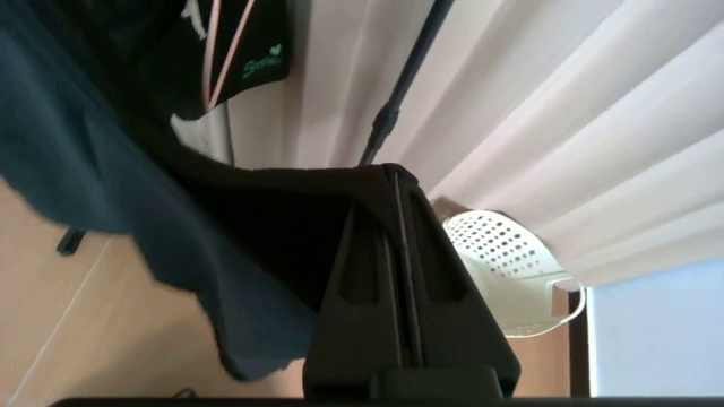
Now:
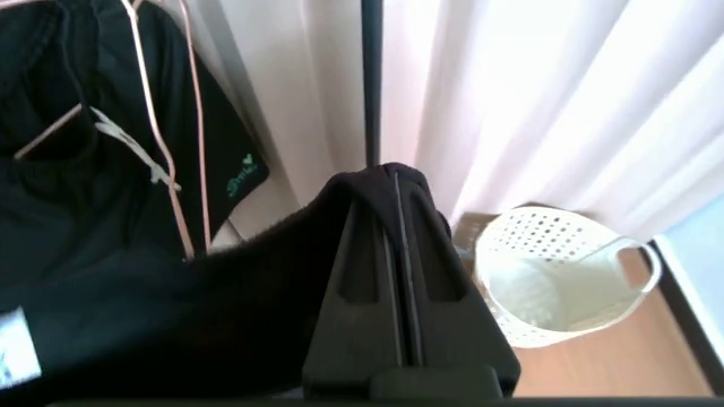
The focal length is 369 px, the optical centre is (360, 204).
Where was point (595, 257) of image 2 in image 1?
[534, 280]
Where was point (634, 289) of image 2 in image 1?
[553, 318]
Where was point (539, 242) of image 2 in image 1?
[492, 250]
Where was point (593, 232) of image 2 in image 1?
[542, 258]
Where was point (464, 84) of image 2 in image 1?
[503, 68]
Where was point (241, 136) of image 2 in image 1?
[282, 22]
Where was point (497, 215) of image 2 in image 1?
[468, 209]
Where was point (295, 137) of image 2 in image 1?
[329, 48]
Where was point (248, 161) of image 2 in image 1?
[275, 51]
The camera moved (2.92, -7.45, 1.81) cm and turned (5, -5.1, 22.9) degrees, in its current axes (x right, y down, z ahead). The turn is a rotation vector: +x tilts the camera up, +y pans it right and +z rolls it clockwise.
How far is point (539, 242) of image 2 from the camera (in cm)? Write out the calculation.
Same point in image 1: (492, 250)
Lens distortion: small
With the camera's turn undone = (492, 250) rotated by (-5, 5.1, -22.9) degrees = (545, 220)
Disparity in y = 220 - 242 = -22 px
Pixels from centre = 220 - 204 = 16 px
Depth = (focal length * move down - pixels from centre * move ahead) / disparity = (369 * (-7.45) - 16 * 1.81) / (-22) = (-2749.05 - 28.96) / (-22) = -2778.01 / (-22) = 126.3 cm
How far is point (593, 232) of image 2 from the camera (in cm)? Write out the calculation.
Same point in image 1: (542, 258)
Lens distortion: small
With the camera's turn undone = (542, 258) rotated by (-5, 5.1, -22.9) degrees = (600, 207)
Disparity in y = 207 - 232 = -25 px
Pixels from centre = 207 - 204 = 3 px
Depth = (focal length * move down - pixels from centre * move ahead) / disparity = (369 * (-7.45) - 3 * 1.81) / (-25) = (-2749.05 - 5.43) / (-25) = -2754.48 / (-25) = 110.2 cm
